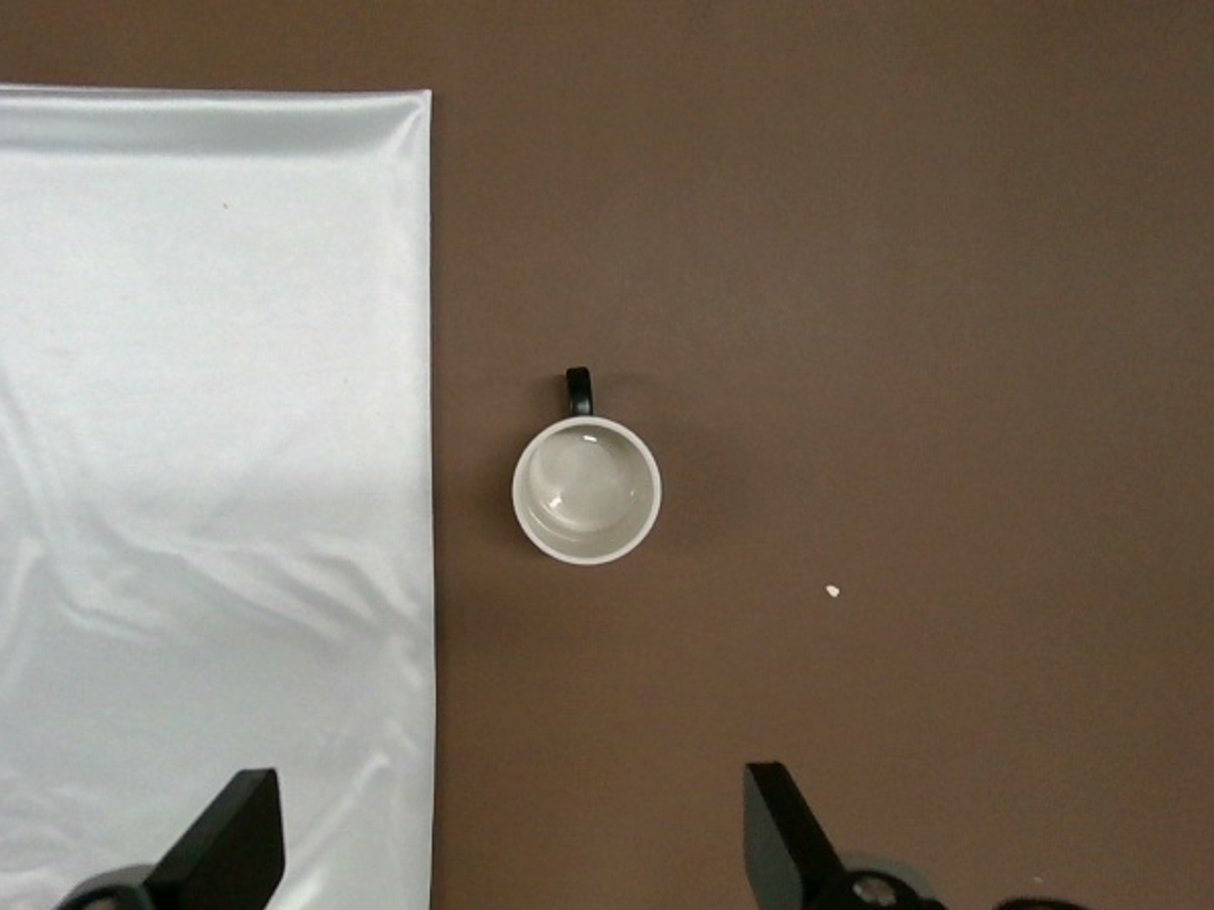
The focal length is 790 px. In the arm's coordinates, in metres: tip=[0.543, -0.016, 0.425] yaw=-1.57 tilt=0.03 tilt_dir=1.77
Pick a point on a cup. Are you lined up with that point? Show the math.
Cup: at (587, 479)
Where the gripper would land: (563, 503)
Offset right in the picture ≈ 0.018 m
Offset up in the picture ≈ 0.017 m
Picture right, in the arm's axes = (cos(yaw), sin(yaw)) = (cos(-1.57), sin(-1.57)) = (0.001, -1.000)
Picture up, in the arm's axes = (-sin(yaw), cos(yaw)) = (1.000, 0.001)
Move = offset right · picture right + offset up · picture up = 0.018 · (0.001, -1.000) + 0.017 · (1.000, 0.001) = (0.017, -0.018) m
Goal = tip + move = (0.543, -0.016) + (0.017, -0.018) = (0.560, -0.034) m
Length of the move = √(0.017² + (-0.018)²) = 0.025 m
Lined up (within 0.02 m)? 0.025 ≥ 0.02, so no
